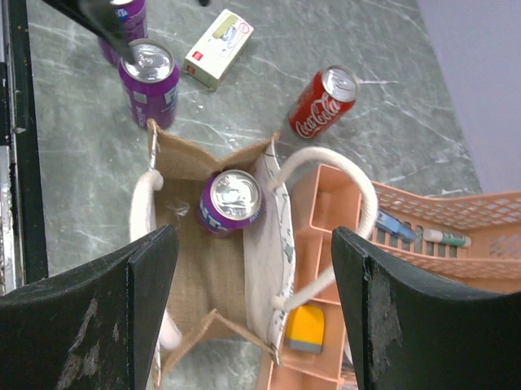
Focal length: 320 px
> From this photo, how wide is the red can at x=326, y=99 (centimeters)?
6 centimeters
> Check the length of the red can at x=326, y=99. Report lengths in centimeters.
12 centimeters
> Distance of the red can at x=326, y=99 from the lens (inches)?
16 inches
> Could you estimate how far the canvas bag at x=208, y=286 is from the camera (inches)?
16 inches
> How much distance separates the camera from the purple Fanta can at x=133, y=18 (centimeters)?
37 centimeters
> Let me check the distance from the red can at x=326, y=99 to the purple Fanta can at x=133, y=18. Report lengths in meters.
0.25 meters
